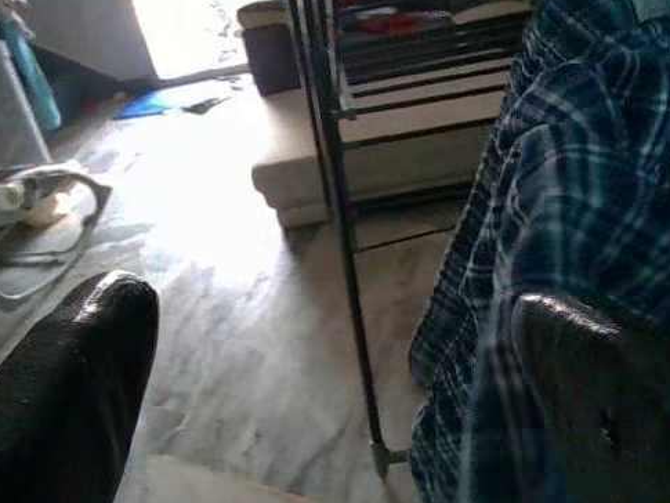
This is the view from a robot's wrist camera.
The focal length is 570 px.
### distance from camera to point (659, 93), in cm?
Approx. 21.0 centimetres

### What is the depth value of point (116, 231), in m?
Approx. 1.474 metres

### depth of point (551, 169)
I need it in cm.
Approx. 20.9 centimetres

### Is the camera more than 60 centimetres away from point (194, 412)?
Yes

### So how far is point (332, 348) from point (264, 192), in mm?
Approx. 450 millimetres

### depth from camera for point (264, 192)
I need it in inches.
Approx. 51.1 inches

